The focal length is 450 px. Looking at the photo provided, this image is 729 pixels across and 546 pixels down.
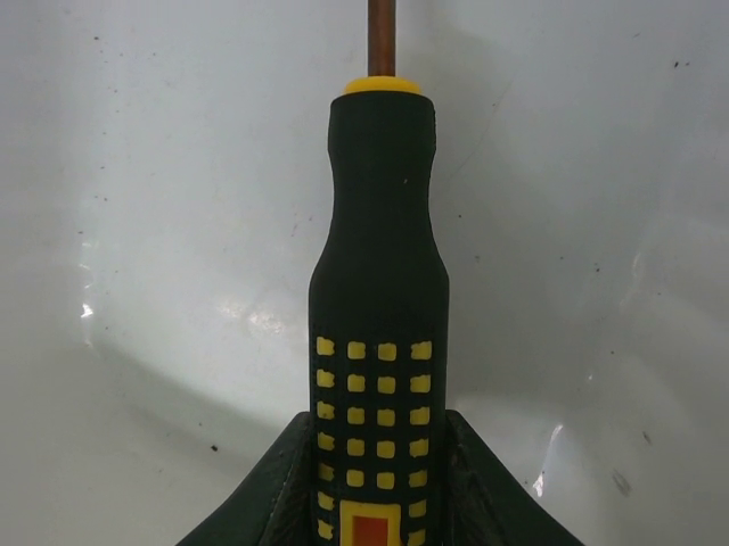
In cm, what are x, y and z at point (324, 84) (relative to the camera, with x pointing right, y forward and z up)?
(-1.0, 9.5, 4.1)

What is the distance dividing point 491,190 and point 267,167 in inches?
2.00

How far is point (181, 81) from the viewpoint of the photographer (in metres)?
0.102

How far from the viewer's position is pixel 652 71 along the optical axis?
0.081 m

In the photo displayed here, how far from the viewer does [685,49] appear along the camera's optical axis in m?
0.079

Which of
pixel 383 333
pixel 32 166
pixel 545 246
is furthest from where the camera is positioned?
pixel 32 166

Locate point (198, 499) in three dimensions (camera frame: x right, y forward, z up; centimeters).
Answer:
(-4.9, 12.7, -6.5)

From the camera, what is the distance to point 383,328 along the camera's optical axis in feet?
0.227

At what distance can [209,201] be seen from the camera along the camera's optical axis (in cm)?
10.8

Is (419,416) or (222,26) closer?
(419,416)

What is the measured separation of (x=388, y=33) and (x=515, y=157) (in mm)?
35

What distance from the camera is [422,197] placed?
0.074 meters

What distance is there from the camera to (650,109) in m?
0.083

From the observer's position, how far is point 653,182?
0.281 feet

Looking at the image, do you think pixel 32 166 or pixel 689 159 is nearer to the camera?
pixel 689 159

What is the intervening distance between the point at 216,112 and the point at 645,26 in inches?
3.47

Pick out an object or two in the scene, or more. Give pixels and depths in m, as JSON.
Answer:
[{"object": "screwdriver", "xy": [376, 284], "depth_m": 0.070}]
